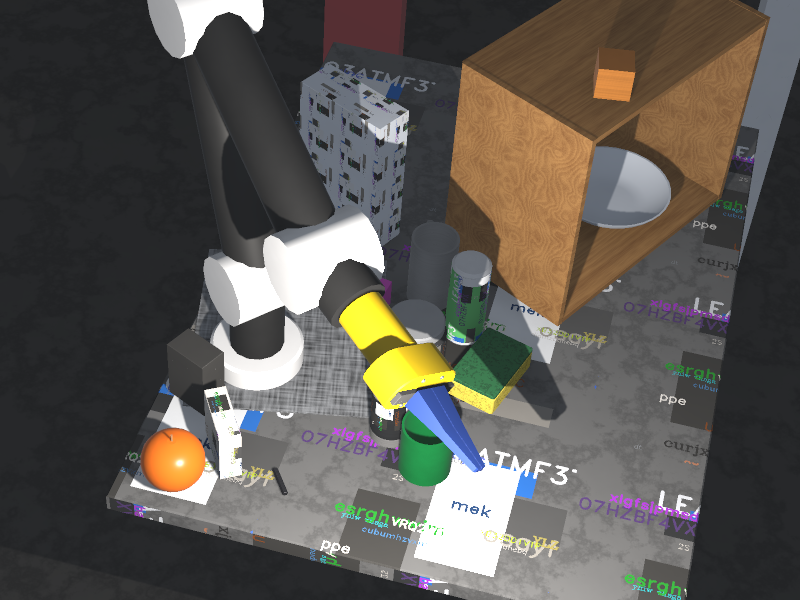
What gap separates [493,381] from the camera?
2.035 metres

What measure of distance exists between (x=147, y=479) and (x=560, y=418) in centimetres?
53.7

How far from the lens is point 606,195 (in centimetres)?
234.3

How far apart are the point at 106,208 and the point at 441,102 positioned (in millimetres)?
1235

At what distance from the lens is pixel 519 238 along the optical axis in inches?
83.65

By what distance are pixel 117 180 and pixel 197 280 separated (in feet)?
1.226

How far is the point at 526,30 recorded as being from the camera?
6.849 feet

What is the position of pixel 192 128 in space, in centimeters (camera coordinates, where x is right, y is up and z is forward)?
(-48.9, 40.4, 371.1)

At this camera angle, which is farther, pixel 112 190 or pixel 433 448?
pixel 112 190

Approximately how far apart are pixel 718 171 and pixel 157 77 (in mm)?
1872

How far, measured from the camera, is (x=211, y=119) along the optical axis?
1.837 metres

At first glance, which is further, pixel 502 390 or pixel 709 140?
pixel 709 140

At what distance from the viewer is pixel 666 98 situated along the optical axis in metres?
2.340

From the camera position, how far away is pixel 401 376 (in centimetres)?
163.9

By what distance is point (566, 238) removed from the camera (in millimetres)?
2056

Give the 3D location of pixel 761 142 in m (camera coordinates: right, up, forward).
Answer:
(0.715, 0.311, 3.116)
